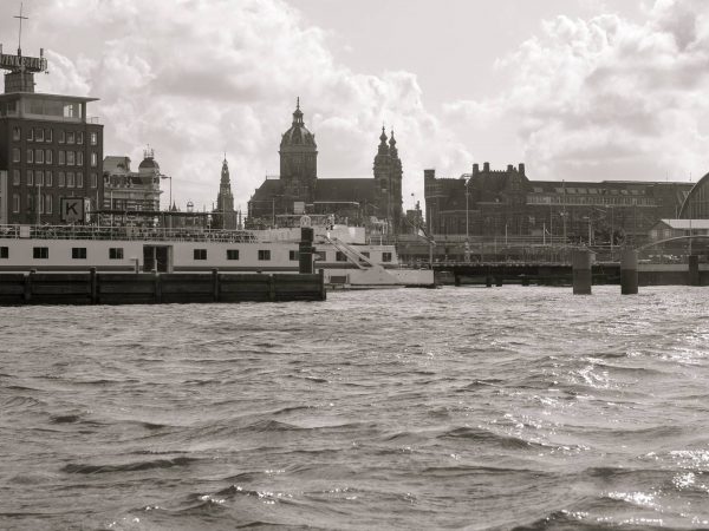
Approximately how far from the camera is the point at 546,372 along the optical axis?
29089mm

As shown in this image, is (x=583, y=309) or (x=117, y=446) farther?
(x=583, y=309)

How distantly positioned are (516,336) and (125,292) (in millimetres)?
30172

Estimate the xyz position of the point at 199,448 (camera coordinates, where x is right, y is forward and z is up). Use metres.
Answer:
(-2.34, 19.05, -2.77)

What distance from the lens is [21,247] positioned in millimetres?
78695

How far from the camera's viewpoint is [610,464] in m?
17.3

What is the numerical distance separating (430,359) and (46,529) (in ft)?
66.7

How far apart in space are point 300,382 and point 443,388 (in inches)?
137

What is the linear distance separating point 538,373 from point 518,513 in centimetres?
1444

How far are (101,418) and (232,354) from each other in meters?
13.4

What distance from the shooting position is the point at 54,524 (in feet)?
47.1

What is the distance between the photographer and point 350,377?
28972 millimetres

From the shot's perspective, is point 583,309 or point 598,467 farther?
point 583,309

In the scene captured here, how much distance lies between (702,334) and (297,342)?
1369 cm

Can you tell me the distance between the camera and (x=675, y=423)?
827 inches

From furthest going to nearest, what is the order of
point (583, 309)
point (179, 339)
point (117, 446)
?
point (583, 309) → point (179, 339) → point (117, 446)

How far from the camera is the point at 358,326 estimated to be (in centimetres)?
4894

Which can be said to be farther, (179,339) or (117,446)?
(179,339)

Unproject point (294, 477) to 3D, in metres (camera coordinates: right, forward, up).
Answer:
(-0.80, 16.87, -2.83)

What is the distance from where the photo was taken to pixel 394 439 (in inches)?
774

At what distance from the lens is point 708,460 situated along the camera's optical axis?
17551 millimetres

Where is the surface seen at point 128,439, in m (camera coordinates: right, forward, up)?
(-3.58, 20.01, -2.76)

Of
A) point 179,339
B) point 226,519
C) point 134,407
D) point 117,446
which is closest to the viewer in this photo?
point 226,519
